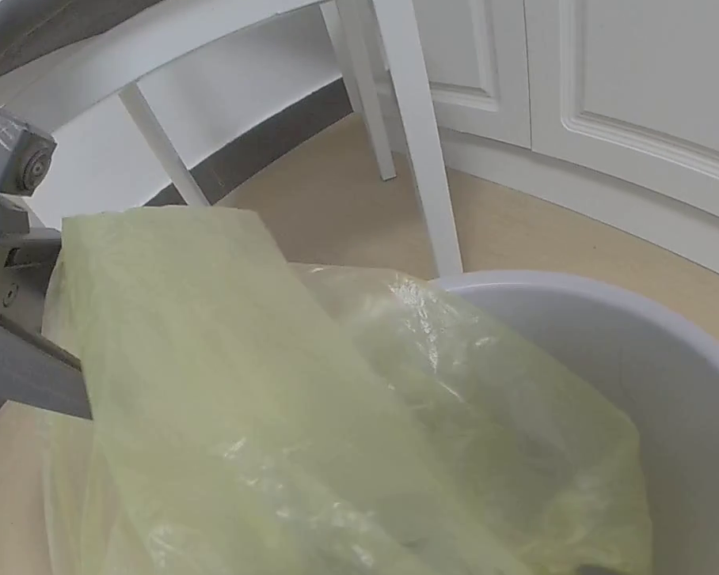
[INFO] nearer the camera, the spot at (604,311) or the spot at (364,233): the spot at (604,311)
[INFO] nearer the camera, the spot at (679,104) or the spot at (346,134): the spot at (679,104)
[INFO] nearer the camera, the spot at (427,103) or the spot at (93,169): the spot at (427,103)
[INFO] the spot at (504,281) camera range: 17.7 cm
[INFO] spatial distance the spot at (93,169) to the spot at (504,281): 83.5 cm
